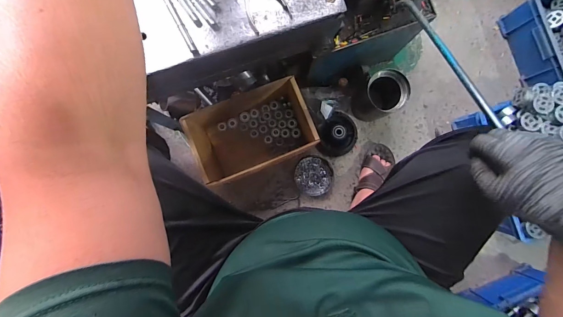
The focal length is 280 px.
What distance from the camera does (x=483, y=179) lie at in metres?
0.335

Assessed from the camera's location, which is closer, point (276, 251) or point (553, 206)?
point (553, 206)

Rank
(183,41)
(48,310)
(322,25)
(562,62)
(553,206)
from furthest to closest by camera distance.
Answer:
(562,62) → (322,25) → (183,41) → (553,206) → (48,310)

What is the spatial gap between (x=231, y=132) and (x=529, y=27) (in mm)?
988

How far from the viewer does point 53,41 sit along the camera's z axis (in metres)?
0.175

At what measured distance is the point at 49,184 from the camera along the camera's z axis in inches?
6.90

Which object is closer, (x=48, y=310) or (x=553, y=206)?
(x=48, y=310)

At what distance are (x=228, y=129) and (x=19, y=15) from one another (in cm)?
72.0

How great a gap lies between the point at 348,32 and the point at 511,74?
715 millimetres

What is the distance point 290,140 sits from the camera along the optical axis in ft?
2.904

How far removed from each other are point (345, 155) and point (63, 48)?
831 millimetres

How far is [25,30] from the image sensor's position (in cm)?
17.3

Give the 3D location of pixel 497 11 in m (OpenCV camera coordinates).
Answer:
(0.776, -0.528, 0.990)

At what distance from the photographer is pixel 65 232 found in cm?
17.7

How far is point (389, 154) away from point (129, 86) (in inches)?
32.87

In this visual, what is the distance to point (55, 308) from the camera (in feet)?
0.555

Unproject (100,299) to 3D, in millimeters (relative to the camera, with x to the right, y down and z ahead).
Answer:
(-110, 86, 177)

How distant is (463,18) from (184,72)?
3.090 feet

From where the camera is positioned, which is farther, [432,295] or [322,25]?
[322,25]

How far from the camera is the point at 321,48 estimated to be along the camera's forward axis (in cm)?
59.2

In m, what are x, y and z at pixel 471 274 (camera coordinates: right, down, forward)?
(0.637, 0.387, 0.924)

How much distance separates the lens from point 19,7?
17.5 cm

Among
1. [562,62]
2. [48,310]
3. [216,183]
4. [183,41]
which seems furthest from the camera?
[562,62]
